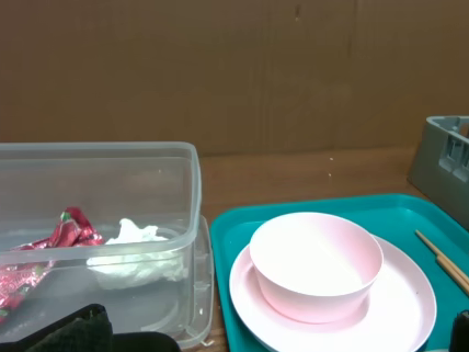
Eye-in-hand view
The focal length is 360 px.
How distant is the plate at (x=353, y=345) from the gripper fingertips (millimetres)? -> about 216 millimeters
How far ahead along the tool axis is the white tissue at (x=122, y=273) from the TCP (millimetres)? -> about 118 millimeters
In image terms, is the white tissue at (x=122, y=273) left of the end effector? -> yes
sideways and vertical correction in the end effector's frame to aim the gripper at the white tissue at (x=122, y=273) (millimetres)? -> left: 106 millimeters / down: 76 millimeters
